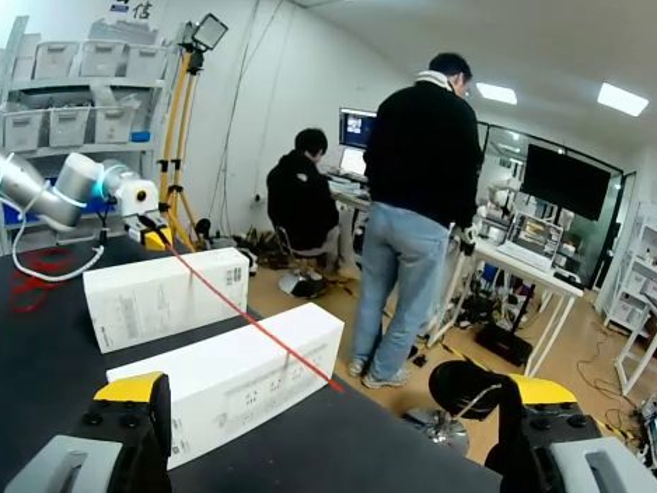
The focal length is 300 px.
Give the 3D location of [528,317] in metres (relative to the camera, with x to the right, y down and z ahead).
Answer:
(2.078, 0.729, 2.495)

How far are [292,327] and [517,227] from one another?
1.831 meters

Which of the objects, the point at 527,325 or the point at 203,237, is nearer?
the point at 203,237

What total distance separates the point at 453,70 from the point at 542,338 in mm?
1773

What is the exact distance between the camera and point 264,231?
3.263m

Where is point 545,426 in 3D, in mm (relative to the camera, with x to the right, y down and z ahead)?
(57, 47, 51)

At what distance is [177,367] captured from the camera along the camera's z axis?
0.766ft

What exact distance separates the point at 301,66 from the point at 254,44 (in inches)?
26.21

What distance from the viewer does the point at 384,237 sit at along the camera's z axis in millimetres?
1237

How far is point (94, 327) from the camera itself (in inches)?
12.15

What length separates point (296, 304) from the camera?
207.2 cm

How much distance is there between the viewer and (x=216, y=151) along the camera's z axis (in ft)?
8.175

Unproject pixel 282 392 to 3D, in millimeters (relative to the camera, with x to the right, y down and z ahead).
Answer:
(-55, 172, 315)

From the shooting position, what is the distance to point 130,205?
48.2 centimetres

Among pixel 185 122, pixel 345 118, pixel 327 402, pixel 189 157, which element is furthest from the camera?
pixel 345 118

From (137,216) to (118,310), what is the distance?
9.45 inches

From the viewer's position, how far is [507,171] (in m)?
4.984

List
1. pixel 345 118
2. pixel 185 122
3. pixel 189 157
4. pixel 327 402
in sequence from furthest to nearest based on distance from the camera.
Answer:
pixel 345 118 > pixel 189 157 > pixel 185 122 > pixel 327 402

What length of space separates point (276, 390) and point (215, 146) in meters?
2.600

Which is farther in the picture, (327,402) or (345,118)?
(345,118)

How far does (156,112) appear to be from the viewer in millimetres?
1792

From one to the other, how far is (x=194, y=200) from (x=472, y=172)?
231.8cm

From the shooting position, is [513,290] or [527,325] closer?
[527,325]
